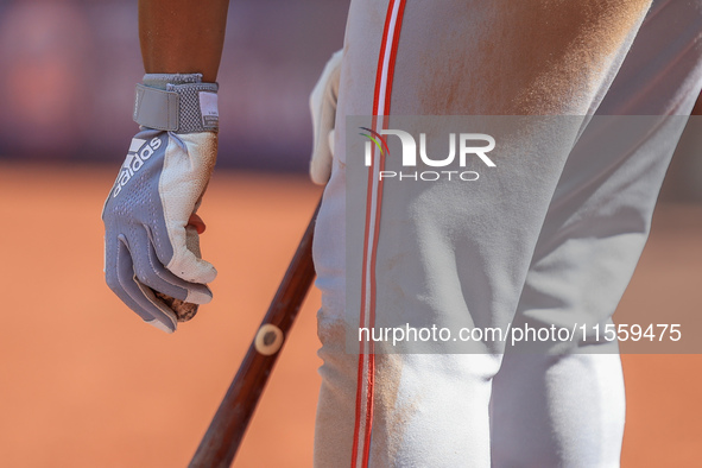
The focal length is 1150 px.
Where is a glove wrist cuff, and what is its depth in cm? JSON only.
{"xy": [177, 103], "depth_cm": 92.9}
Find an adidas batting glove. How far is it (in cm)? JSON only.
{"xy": [164, 201], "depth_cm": 91.9}
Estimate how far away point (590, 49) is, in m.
0.79
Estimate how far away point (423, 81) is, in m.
0.79
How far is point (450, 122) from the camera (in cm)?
80.0
